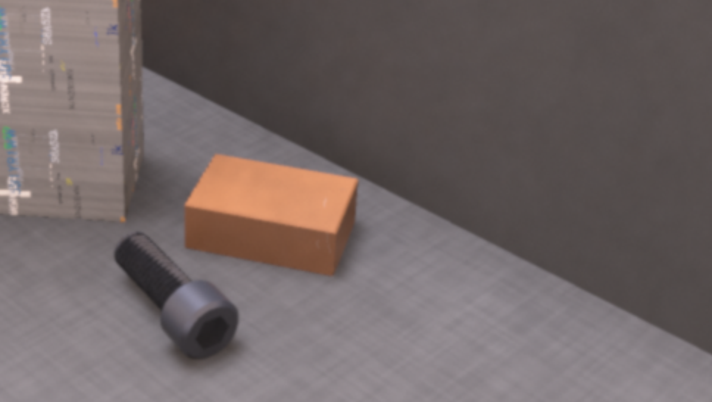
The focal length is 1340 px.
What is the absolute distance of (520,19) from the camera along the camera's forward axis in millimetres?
495

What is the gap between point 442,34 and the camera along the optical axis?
1.712ft

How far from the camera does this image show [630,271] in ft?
1.673

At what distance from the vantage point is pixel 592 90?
1.598 feet

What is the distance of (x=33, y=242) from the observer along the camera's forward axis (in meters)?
0.530

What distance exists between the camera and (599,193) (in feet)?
1.654

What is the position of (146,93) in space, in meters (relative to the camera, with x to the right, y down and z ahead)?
(-0.100, -0.051, 0.634)

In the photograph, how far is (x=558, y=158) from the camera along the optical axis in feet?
1.673

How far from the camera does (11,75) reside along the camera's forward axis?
19.95 inches

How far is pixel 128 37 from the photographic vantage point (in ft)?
1.710
